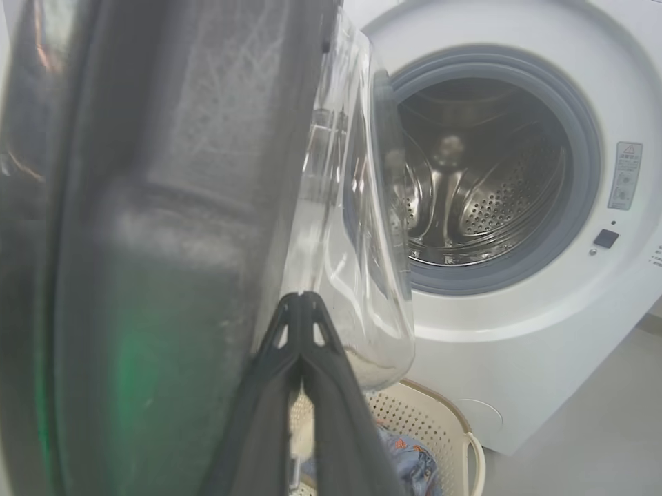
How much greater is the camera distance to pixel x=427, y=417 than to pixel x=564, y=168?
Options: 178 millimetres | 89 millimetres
178 millimetres
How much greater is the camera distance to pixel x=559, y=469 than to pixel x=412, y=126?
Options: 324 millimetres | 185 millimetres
185 millimetres
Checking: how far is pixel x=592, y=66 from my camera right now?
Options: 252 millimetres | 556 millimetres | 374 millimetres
374 millimetres
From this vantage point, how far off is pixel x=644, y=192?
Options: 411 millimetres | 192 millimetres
411 millimetres
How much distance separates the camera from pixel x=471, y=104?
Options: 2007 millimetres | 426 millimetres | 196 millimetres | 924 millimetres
426 millimetres
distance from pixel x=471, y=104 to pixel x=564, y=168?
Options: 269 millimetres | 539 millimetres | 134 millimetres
134 millimetres
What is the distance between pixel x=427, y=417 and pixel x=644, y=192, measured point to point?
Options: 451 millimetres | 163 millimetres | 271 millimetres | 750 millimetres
451 millimetres
